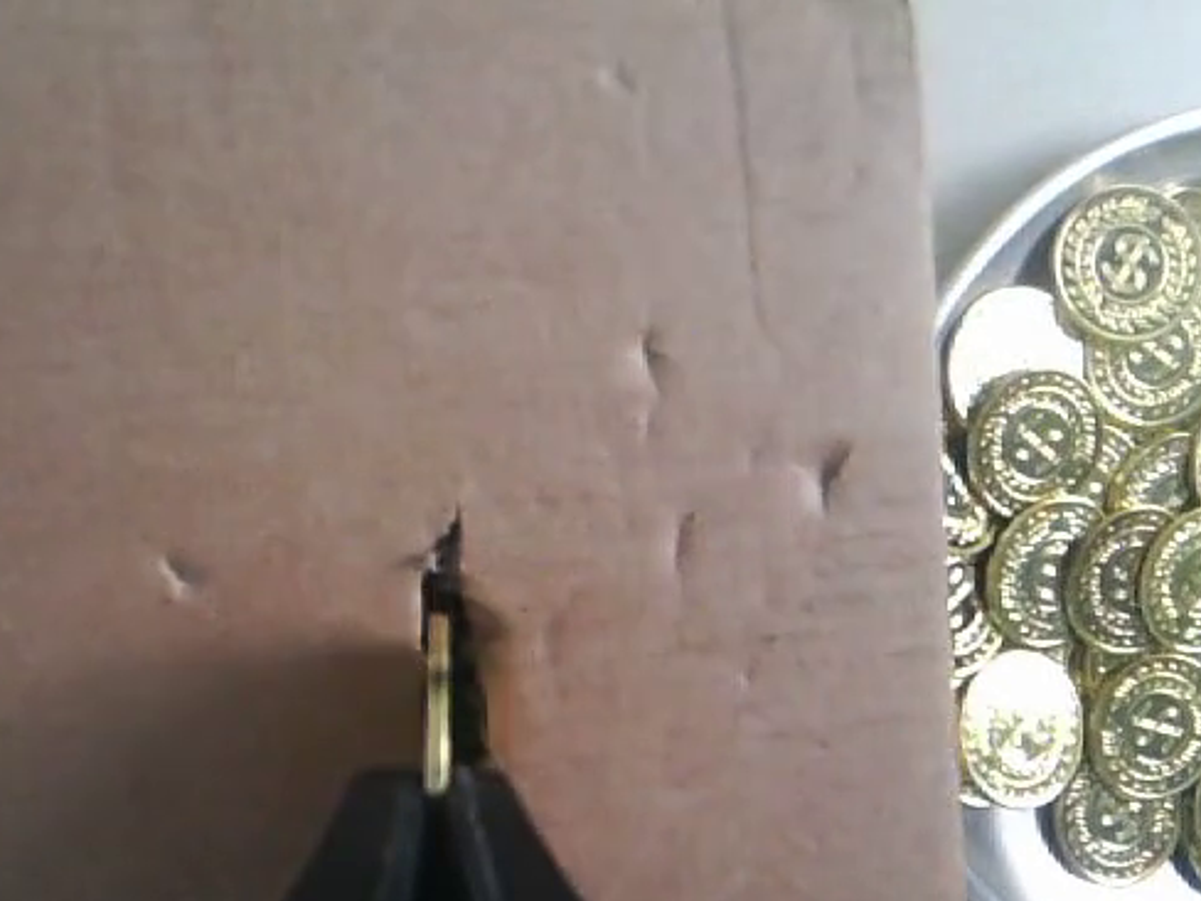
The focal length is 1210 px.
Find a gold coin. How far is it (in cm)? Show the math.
Pixel: (1128, 252)
Edge pixels: (1071, 318), (1179, 210)
Span in pixels = sqrt((1179 - 1071)^2 + (318 - 210)^2) = 153 px
True span: about 3.5 cm
Depth = focal length * true span / span in pixels = 1210 * 3.5 / 153 = 27.7 cm
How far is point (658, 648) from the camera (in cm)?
14.9
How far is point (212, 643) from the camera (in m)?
0.139
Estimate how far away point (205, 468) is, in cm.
13.8
